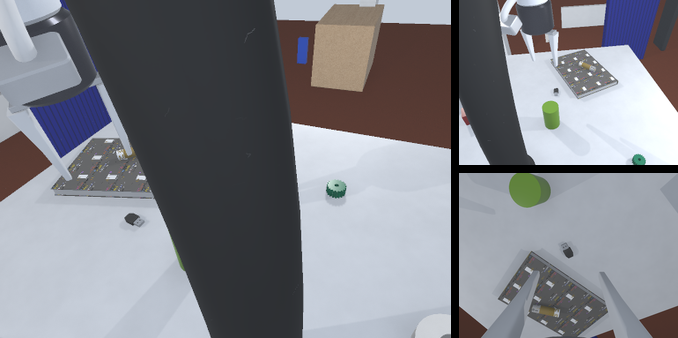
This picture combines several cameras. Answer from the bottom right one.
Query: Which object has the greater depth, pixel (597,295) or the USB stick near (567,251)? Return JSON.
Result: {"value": "pixel (597,295)"}
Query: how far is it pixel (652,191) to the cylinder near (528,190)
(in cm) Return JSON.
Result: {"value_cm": 20.3}
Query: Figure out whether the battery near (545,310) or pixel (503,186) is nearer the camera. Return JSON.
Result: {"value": "pixel (503,186)"}
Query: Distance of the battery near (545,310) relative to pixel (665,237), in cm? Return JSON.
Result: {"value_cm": 29.4}
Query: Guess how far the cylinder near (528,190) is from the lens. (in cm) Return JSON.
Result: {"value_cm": 18.6}
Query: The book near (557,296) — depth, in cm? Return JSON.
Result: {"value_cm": 32.7}
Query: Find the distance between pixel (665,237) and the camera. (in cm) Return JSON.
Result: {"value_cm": 26.9}
